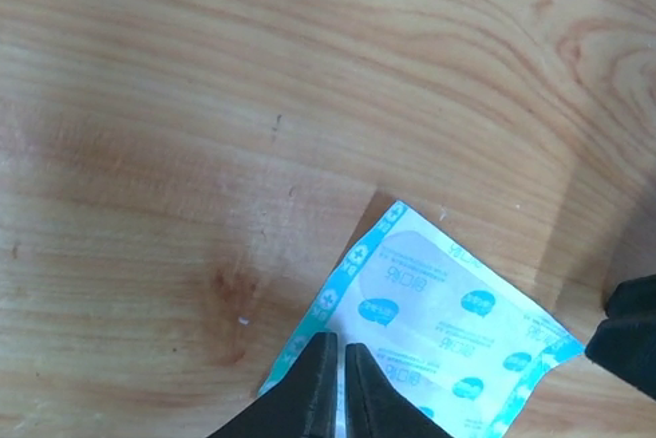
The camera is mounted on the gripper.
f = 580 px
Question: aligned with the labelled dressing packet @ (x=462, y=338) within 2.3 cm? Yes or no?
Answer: no

